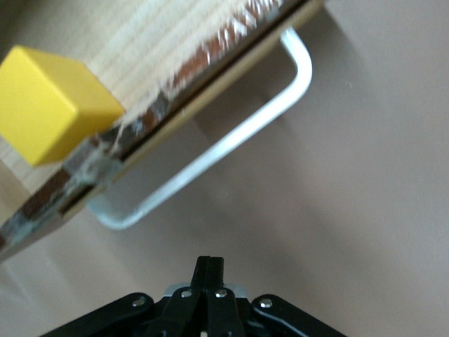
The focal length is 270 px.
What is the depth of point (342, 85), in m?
0.270
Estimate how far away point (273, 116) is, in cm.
14.8
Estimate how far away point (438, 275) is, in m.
0.291
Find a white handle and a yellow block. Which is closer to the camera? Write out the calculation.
White handle: pixel (109, 217), depth ≈ 18.2 cm
Yellow block: pixel (55, 103), depth ≈ 14.7 cm
Comparison: 14.7 < 18.2
Answer: yellow block
